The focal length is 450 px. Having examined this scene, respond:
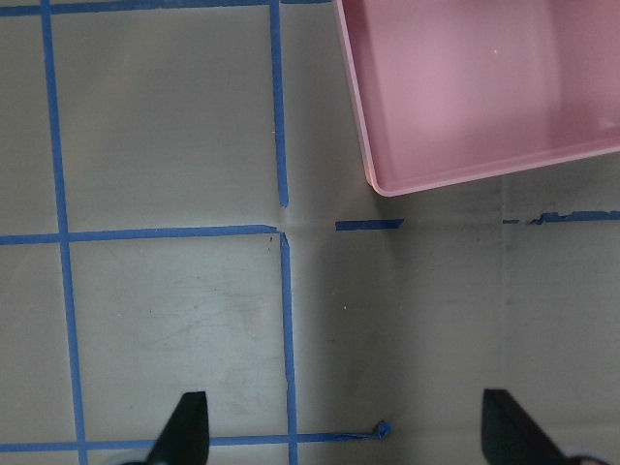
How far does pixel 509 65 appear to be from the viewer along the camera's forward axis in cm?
46.9

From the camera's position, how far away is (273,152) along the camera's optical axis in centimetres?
48.2

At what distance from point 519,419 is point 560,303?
433mm

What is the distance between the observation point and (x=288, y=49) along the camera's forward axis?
0.47 metres

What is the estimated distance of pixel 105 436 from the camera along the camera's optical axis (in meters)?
0.51

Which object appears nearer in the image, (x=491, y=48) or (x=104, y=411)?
(x=491, y=48)

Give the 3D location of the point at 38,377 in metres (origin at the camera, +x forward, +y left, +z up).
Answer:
(0.504, 0.308, -0.161)

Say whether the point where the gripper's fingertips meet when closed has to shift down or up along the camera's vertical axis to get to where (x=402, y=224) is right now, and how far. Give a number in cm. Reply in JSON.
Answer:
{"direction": "up", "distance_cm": 6.8}

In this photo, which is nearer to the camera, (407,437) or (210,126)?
(210,126)

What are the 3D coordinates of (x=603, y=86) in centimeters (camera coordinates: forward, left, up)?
(47.2, -30.7, 15.6)

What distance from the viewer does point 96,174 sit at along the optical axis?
48.4cm

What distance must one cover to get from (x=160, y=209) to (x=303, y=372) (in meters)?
0.24

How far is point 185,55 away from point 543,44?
1.232 ft

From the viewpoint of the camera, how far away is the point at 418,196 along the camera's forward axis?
1.591 ft

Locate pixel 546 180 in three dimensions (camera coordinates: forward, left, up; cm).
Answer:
(48.4, -25.3, 5.8)

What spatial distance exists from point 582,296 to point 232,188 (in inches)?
15.89

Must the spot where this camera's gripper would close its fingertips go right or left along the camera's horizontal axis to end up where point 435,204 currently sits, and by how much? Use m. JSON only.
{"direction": "right", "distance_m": 0.121}

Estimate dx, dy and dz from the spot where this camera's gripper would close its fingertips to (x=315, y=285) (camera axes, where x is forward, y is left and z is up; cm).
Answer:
(33.4, 0.9, 0.1)

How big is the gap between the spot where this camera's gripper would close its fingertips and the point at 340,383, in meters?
0.36

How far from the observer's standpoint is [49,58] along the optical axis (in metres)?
0.47

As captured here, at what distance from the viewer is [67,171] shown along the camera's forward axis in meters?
0.48

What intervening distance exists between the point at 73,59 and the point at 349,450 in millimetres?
523

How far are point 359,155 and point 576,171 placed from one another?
23.5 cm

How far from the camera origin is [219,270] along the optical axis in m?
0.49
